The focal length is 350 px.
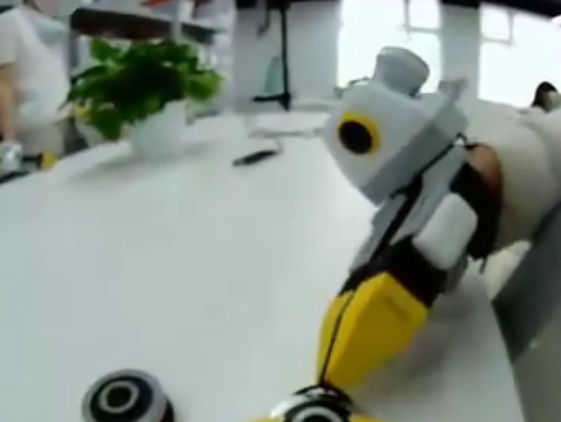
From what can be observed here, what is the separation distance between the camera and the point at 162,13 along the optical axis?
304.0 centimetres

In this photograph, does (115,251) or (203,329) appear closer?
(203,329)

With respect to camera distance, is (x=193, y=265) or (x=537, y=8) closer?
(x=193, y=265)

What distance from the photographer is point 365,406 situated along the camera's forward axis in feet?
0.455

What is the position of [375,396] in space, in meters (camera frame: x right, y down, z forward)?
(0.044, 0.088, 0.144)

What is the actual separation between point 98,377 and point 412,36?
5.448 meters

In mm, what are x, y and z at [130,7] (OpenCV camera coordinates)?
(-1323, -1803, 2452)

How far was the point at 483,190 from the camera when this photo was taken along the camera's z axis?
0.551ft

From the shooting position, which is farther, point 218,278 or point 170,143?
point 170,143

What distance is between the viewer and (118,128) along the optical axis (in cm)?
70.5

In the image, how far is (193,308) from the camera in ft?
0.729

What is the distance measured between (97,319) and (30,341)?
0.056m

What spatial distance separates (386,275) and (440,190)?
5.3cm

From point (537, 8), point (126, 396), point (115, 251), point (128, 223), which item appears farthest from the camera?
point (537, 8)

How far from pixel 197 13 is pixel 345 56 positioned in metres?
2.292

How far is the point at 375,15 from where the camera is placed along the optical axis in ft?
14.832

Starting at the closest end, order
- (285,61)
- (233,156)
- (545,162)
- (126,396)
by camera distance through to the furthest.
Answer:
(126,396) < (545,162) < (233,156) < (285,61)

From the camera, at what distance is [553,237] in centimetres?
18.1

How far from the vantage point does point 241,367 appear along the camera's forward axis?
169 millimetres

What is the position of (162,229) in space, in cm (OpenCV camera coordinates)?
(-12.6, 1.8, 35.8)

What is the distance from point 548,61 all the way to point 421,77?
572.0 cm

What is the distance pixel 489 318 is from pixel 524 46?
5639mm

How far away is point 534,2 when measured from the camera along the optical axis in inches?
136.19
